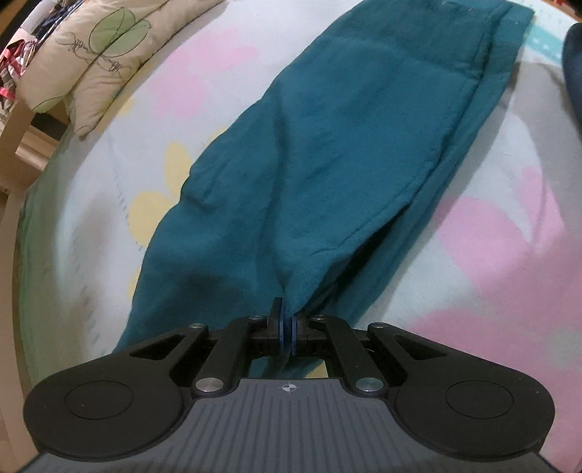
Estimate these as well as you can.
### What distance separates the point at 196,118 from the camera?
30.7 cm

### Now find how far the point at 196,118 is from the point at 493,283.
36.1 cm

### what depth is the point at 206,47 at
37.9 cm

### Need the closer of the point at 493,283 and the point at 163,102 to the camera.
the point at 493,283

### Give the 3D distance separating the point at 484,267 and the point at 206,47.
53.1 cm

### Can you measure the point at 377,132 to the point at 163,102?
37.3 cm

